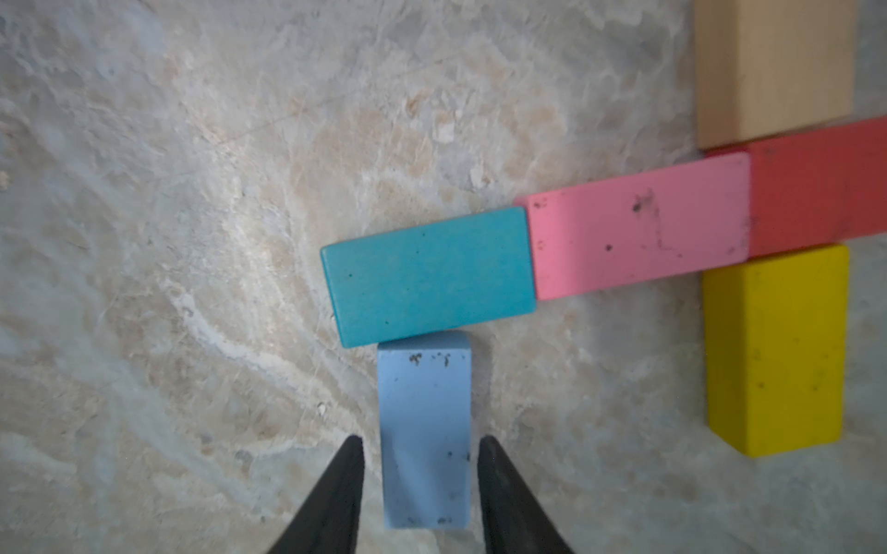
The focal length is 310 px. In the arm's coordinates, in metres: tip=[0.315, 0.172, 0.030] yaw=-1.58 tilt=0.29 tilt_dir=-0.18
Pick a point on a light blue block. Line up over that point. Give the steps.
Light blue block: pixel (424, 431)
Spot straight below the gripper: (425, 444)
Error right in the picture ~ -0.001 m
Error up in the picture ~ 0.004 m
Picture right, in the arm's axes = (cos(yaw), sin(yaw)) = (cos(-1.58), sin(-1.58)) = (-0.009, -1.000)
Picture up, in the arm's axes = (-sin(yaw), cos(yaw)) = (1.000, -0.009)
Move = error right * picture right + error up * picture up = -0.001 * (-0.009, -1.000) + 0.004 * (1.000, -0.009) = (0.004, 0.001) m
New position = tip + move = (0.315, 0.172) + (0.004, 0.001) = (0.319, 0.173) m
Distance to move = sqrt(0.004**2 + 0.001**2) = 0.004 m
Lined up already (within 0.02 m)? 0.004 < 0.02, so yes
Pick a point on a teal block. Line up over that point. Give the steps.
Teal block: pixel (426, 276)
Spot straight below the gripper: (425, 444)
Error right in the picture ~ 0.000 m
Error up in the picture ~ 0.050 m
Picture right, in the arm's axes = (cos(yaw), sin(yaw)) = (cos(-1.58), sin(-1.58)) = (-0.009, -1.000)
Picture up, in the arm's axes = (-sin(yaw), cos(yaw)) = (1.000, -0.009)
Move = error right * picture right + error up * picture up = 0.000 * (-0.009, -1.000) + 0.050 * (1.000, -0.009) = (0.050, 0.000) m
New position = tip + move = (0.315, 0.172) + (0.050, 0.000) = (0.365, 0.172) m
Distance to move = sqrt(0.050**2 + 0.000**2) = 0.050 m
Lined up already (within 0.02 m)? 0.050 >= 0.02, so no
